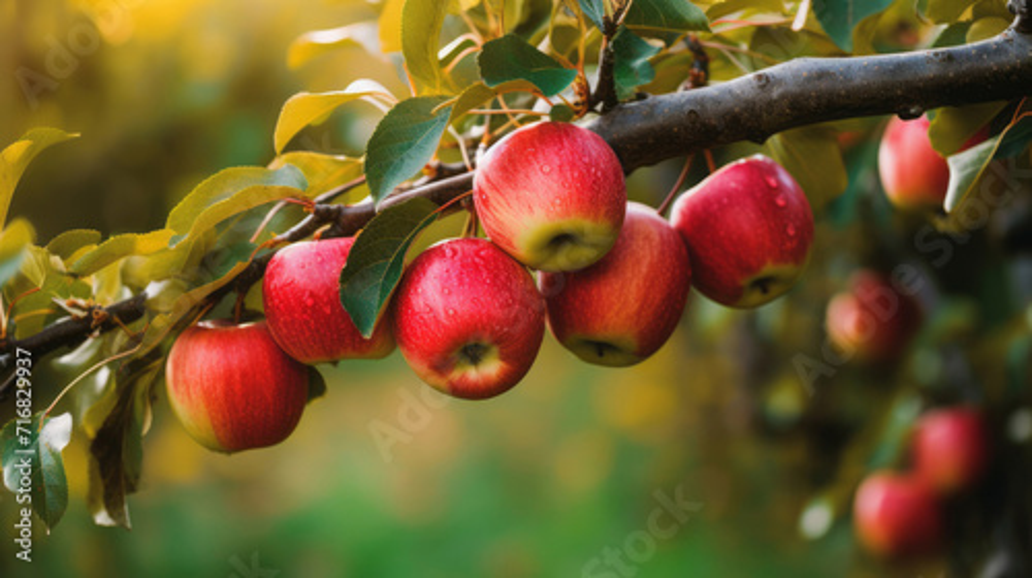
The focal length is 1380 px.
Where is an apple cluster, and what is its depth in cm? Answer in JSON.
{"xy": [496, 283], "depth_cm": 65.4}
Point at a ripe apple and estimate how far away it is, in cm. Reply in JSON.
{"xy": [622, 294], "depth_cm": 69.3}
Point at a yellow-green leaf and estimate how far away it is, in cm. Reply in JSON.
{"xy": [230, 188], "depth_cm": 67.0}
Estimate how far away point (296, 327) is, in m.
0.664
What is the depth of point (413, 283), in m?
0.659
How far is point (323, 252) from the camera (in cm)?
66.5
